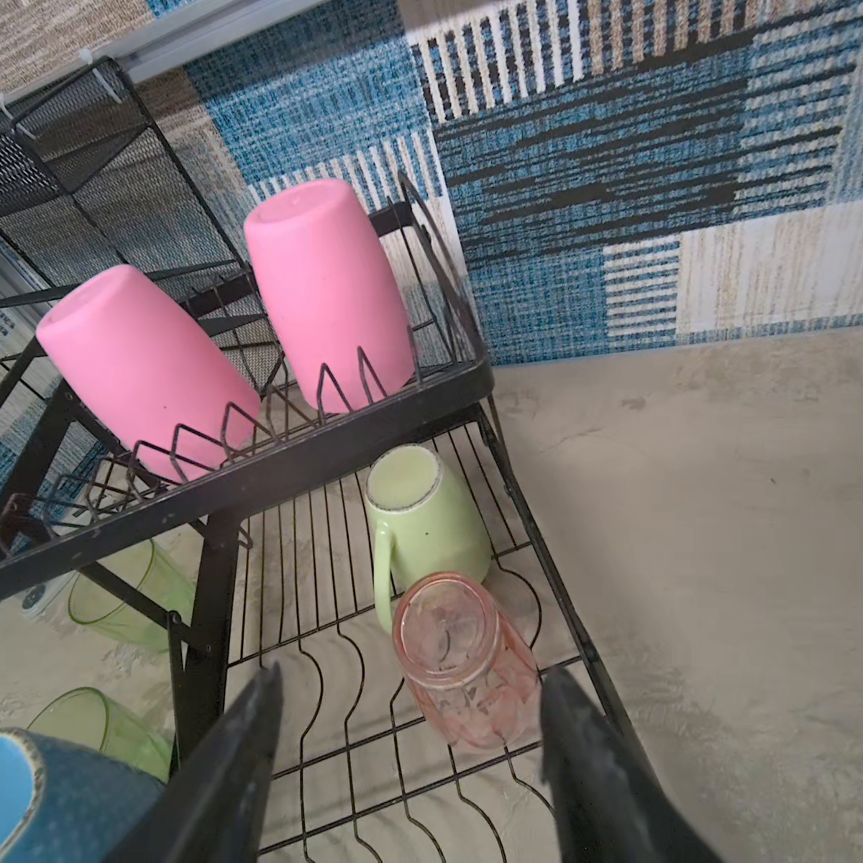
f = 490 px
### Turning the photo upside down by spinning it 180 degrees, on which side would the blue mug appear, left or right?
Right.

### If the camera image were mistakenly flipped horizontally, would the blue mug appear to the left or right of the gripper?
Right.

